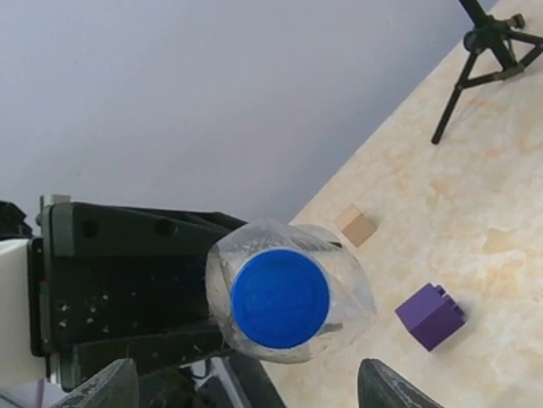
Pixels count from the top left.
A grasp on the blue cap requires a jaw opening of about 1 inch.
